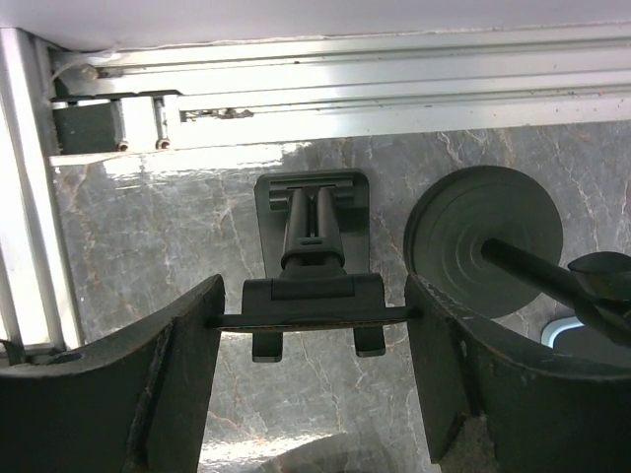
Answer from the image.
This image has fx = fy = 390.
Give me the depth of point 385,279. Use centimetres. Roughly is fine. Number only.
29

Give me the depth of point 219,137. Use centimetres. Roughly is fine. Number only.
27

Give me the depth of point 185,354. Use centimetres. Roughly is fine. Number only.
10

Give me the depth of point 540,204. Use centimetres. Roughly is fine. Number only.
26

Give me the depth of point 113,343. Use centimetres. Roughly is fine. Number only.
8

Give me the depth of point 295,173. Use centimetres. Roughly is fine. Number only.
25

